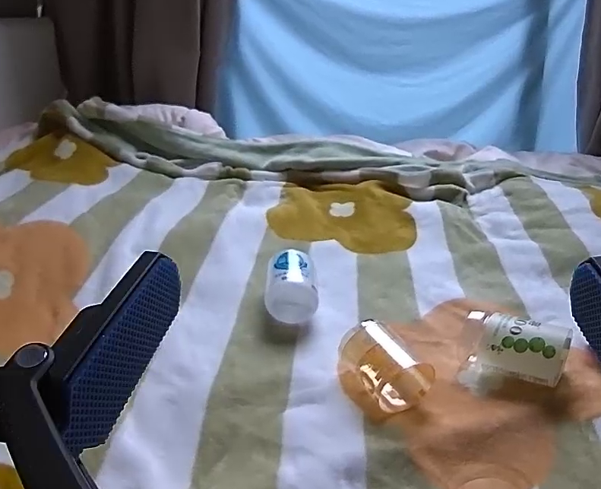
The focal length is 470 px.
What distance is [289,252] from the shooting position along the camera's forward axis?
563mm

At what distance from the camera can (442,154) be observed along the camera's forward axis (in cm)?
103.3

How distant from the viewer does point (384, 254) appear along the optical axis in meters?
0.66

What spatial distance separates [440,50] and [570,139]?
506mm

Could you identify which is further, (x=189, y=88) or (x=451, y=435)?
(x=189, y=88)

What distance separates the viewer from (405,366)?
0.39 meters

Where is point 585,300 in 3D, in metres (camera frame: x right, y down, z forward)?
(0.065, 0.017, 0.096)

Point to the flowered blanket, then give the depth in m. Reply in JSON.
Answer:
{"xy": [226, 479], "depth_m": 0.331}

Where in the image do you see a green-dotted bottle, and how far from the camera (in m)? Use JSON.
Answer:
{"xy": [519, 350], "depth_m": 0.401}

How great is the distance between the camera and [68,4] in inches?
40.42

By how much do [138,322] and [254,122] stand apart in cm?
128.1

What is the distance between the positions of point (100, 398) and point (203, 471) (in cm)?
29.9

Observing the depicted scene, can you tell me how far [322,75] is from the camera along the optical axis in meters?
1.25

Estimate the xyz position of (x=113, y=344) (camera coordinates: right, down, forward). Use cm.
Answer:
(-3.9, 2.2, 9.1)

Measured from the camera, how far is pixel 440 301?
567mm

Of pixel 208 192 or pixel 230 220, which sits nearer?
pixel 230 220

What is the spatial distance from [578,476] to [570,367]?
0.495 feet

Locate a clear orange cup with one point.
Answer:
(386, 369)

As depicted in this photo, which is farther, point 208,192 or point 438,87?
point 438,87

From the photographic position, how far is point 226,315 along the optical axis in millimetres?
536

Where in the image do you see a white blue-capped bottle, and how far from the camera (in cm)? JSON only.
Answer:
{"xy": [291, 285], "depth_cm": 51.1}
